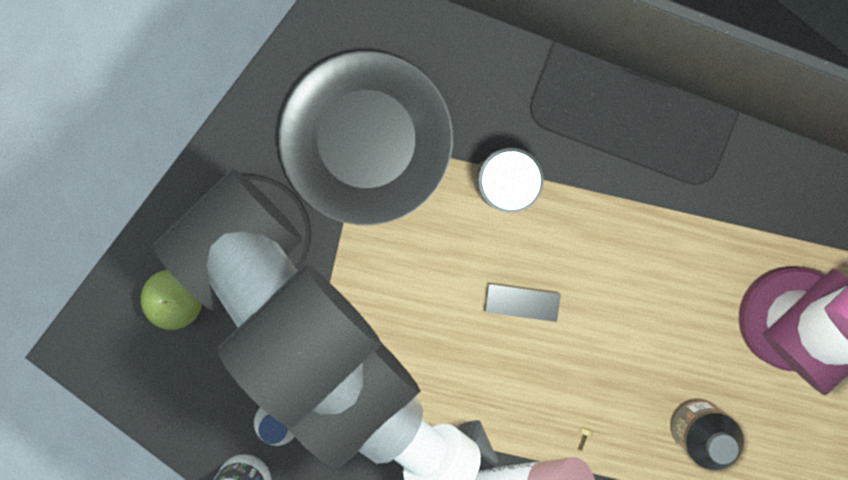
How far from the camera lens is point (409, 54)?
1421 mm

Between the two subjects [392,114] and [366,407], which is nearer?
[366,407]

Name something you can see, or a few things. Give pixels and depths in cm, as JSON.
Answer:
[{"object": "can", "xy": [509, 180], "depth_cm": 130.5}, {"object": "block", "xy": [522, 302], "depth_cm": 139.8}]

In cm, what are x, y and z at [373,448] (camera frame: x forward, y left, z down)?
(120.1, 4.7, 19.6)

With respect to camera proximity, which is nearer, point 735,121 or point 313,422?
point 313,422

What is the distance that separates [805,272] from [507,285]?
0.325 meters

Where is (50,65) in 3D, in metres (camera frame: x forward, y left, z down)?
(2.094, 0.611, -0.285)

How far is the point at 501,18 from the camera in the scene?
129.2cm

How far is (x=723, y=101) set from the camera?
4.209ft

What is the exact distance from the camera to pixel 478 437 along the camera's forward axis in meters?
1.299

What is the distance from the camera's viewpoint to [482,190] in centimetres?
130.8

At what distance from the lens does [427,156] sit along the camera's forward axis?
1415 millimetres

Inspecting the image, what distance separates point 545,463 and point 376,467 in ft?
0.860

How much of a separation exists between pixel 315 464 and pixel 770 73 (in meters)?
0.694

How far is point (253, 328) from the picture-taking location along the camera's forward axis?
1.094 meters

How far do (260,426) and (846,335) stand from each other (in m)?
0.640

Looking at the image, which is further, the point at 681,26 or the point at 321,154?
the point at 321,154

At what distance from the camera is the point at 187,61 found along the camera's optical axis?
2093 millimetres
